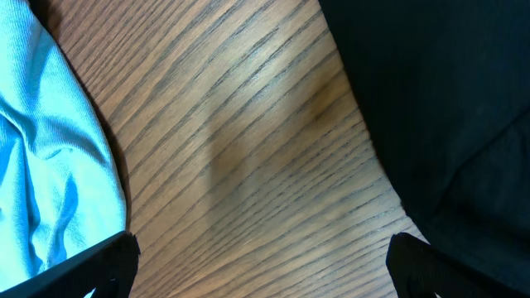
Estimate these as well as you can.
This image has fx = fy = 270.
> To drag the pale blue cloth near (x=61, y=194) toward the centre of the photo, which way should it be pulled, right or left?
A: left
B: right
B: right
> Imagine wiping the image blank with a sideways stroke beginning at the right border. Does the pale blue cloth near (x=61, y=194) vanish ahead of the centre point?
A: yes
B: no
B: no
